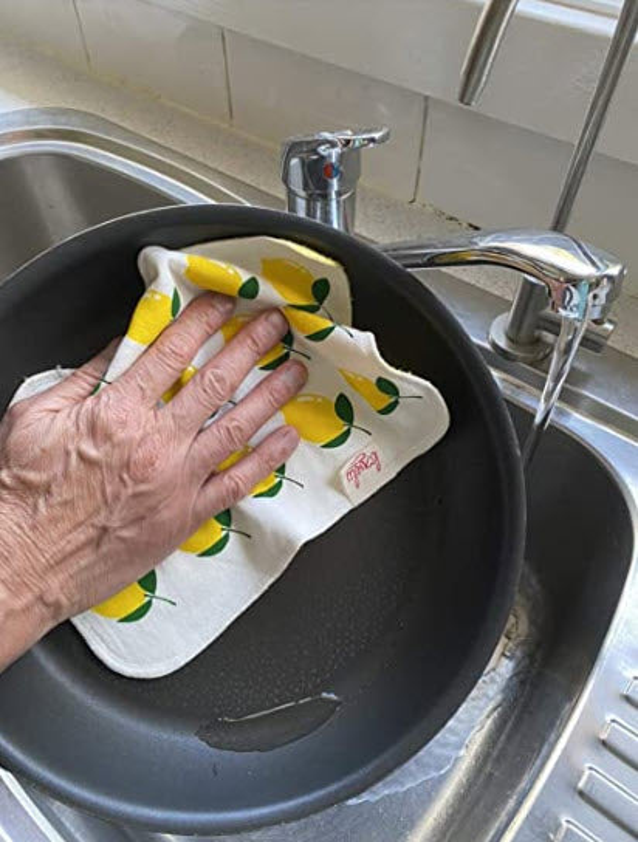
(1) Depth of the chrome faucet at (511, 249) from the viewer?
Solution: About 25.7 in.
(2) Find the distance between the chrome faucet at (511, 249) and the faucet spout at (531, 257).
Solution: About 0.5 in.
